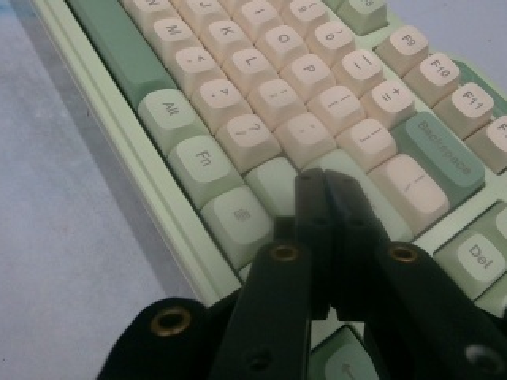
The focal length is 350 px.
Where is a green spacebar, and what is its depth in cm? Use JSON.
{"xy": [141, 75], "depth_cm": 12.4}
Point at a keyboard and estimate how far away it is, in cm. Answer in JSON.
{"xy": [246, 91], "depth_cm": 13.2}
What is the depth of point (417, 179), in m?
0.120
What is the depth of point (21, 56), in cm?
15.2
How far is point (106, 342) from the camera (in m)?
0.107
